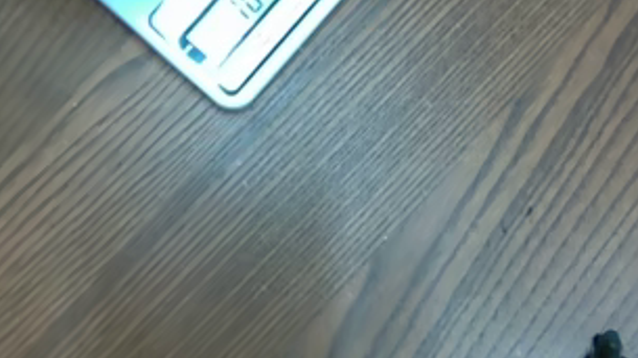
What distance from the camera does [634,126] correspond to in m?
0.347

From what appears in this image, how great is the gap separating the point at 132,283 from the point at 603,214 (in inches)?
9.09

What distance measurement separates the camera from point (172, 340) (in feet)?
1.073

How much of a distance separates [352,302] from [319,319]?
0.018 meters

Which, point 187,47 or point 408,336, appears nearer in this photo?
point 187,47

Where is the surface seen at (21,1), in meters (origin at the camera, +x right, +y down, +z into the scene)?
(-0.151, -0.090, 0.329)

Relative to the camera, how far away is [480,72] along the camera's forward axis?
343 millimetres

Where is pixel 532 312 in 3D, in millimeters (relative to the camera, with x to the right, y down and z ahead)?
(101, 64, 339)

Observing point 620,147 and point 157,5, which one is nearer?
point 157,5

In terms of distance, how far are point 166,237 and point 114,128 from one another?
0.060 meters

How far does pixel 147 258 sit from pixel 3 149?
0.297ft

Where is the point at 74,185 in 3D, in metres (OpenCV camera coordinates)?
(-0.121, 0.003, 0.327)

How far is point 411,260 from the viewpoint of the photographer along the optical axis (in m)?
0.336

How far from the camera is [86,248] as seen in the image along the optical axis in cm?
32.6

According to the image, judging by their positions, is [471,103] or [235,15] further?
[471,103]

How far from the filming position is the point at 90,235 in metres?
0.326

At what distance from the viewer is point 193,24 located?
0.314 m

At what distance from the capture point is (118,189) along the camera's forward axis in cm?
32.8

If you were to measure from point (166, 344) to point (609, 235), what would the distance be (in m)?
0.221

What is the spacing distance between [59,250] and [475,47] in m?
0.229

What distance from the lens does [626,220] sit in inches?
13.55
